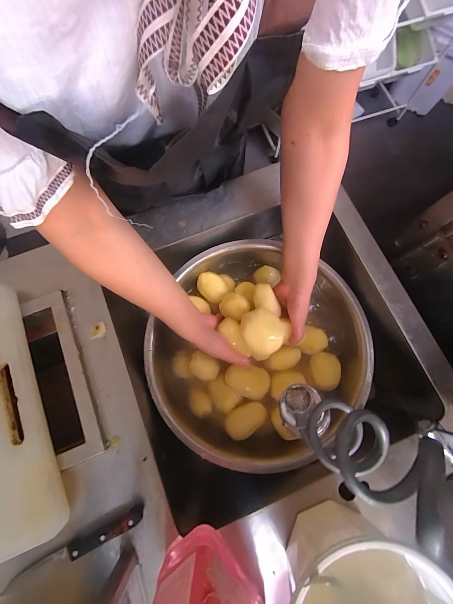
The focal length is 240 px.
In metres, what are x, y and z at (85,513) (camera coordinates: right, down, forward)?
(-0.189, 0.283, 0.321)

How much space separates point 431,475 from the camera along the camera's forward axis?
10.5 centimetres

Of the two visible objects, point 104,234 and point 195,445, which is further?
point 195,445

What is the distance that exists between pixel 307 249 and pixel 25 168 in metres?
0.330

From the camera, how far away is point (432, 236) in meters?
0.361

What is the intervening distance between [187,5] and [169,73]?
3.2 centimetres

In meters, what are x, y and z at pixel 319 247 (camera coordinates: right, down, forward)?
(0.143, -0.083, 0.370)

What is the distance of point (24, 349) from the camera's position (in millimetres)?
339

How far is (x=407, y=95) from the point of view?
1.227 m

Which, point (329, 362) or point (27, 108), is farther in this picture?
point (329, 362)

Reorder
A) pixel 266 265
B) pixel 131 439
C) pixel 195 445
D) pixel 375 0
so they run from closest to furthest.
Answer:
pixel 375 0
pixel 131 439
pixel 195 445
pixel 266 265

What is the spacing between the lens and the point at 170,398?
1.382 ft

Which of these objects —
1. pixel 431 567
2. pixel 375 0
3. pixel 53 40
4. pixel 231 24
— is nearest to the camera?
pixel 231 24

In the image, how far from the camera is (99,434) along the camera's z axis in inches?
12.97

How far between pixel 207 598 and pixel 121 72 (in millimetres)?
422

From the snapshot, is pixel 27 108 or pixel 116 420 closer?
pixel 27 108

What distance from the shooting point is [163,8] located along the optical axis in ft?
0.404

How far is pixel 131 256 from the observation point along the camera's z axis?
0.939ft

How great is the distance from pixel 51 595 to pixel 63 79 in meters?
0.605

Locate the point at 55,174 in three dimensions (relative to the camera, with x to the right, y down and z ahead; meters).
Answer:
(-0.136, -0.101, 0.191)

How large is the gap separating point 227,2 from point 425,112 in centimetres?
184.4

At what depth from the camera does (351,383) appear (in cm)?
43.2
